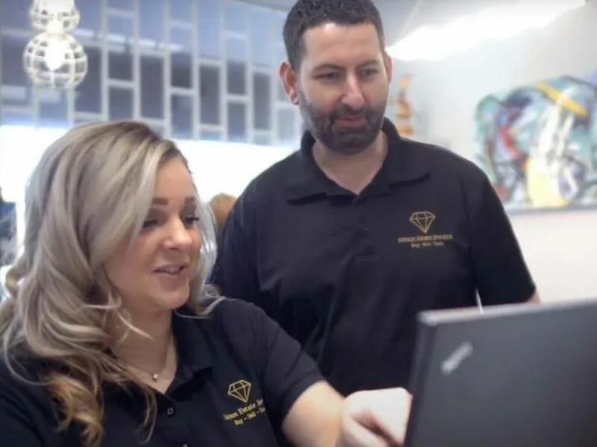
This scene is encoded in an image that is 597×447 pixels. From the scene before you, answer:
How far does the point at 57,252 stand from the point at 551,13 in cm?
241

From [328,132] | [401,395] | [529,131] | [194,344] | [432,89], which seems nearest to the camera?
[401,395]

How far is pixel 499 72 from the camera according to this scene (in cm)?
327

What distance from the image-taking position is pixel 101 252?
3.49ft

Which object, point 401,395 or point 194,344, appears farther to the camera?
point 194,344

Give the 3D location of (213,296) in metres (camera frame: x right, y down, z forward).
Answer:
(-0.17, 0.15, 1.36)

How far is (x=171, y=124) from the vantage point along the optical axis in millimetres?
3879

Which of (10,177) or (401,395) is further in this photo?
(10,177)

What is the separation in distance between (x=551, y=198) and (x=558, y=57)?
62 cm

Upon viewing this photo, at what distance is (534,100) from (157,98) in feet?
6.75

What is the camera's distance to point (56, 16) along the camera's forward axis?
261cm

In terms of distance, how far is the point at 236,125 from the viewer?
4.08m

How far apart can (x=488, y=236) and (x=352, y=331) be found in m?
0.37

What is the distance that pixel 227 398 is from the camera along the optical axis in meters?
1.16

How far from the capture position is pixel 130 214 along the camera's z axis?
1052 mm

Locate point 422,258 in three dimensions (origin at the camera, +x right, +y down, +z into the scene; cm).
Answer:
(27, 7, 143)

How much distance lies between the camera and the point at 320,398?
47.4 inches

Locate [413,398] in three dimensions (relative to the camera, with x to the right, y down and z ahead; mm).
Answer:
(102, 155, 593)

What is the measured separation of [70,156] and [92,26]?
9.41 feet

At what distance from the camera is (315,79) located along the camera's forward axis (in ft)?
4.78

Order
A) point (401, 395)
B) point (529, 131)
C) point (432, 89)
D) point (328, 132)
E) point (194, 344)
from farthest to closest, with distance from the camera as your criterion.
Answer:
point (432, 89) > point (529, 131) > point (328, 132) > point (194, 344) > point (401, 395)

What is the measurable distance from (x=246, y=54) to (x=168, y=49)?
502 millimetres

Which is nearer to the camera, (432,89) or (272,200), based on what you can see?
(272,200)
